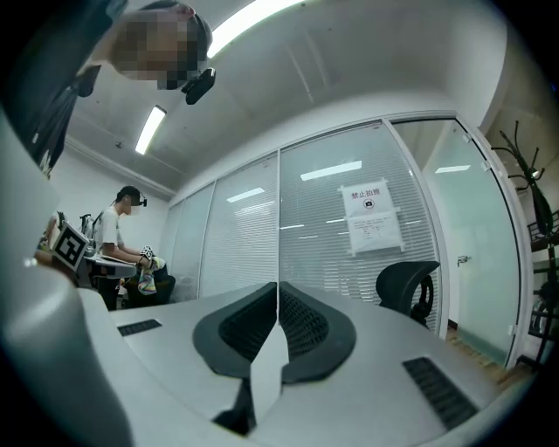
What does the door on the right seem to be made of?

Frosted glass

Estimate the camera's range to the surface at <237, 266>. Answer in centimeters.

about 116.8 cm

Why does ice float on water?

Ice is less dense than liquid water because water expands as it freezes.

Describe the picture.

A fisheye view from a gripper shows a white room with glass partitions and blinds, a posted notice, a black chair, and people wearing headgear on the left.

distance from camera to the surface at <302, 277>, in centimeters?

about 85.9 cm

the depth at the posted paper notice at <371, 217>, in centimeters?

about 74.8 cm

What depth does the camera see the surface at <320, 222> at, in centimeters?

about 91.7 cm

